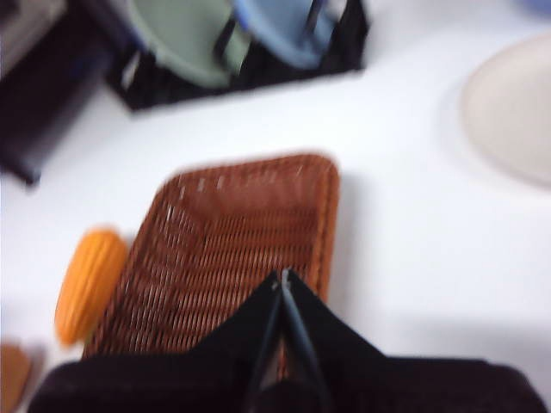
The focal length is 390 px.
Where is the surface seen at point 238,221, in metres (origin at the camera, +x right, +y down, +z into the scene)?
(-0.047, 0.017, 0.408)

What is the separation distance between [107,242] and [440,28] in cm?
47.6

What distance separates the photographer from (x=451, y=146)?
0.383m

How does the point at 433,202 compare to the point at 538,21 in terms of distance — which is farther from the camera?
the point at 538,21

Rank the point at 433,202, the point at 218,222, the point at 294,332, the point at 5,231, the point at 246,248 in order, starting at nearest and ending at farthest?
the point at 294,332
the point at 433,202
the point at 246,248
the point at 218,222
the point at 5,231

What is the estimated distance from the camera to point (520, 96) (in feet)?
1.252

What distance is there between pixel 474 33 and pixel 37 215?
64.4 centimetres

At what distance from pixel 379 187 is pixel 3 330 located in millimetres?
462

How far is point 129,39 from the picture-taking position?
81.4 centimetres

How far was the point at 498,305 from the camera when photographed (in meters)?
0.284

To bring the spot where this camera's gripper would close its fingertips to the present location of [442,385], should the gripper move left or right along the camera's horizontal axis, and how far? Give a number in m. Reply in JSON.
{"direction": "right", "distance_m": 0.022}

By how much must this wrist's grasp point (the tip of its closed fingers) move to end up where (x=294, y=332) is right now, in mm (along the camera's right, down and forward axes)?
(3, 7, -33)

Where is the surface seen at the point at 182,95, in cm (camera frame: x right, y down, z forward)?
(-15.7, -17.3, 60.8)

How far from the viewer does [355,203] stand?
1.257 feet

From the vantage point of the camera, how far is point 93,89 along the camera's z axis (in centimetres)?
78.6

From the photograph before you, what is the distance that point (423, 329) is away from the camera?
292 mm

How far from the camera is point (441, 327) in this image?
288 mm

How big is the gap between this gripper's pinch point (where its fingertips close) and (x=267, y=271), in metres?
0.224

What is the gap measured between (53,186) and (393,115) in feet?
1.694

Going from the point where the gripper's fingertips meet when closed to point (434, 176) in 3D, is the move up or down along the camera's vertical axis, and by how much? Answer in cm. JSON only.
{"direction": "up", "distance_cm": 5.3}

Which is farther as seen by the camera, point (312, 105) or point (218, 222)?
point (312, 105)

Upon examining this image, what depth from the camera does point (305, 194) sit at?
1.228ft

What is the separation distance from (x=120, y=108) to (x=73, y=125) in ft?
0.343

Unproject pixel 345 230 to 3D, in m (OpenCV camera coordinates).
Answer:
(0.060, 0.024, 0.369)

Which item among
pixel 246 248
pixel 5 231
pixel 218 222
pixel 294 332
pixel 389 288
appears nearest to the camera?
pixel 294 332

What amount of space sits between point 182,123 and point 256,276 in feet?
1.077

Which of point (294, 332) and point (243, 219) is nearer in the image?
point (294, 332)
